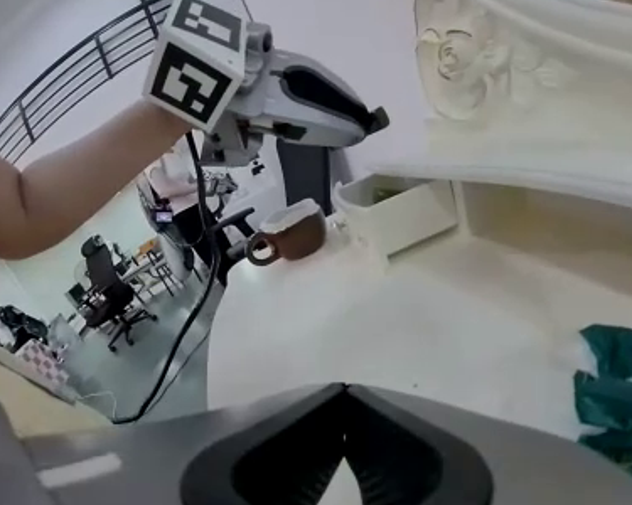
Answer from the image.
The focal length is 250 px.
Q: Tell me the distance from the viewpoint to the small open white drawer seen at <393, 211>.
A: 24.3 cm.
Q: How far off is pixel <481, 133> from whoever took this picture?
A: 26.4 cm.
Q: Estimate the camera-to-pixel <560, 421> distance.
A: 7.8 cm.
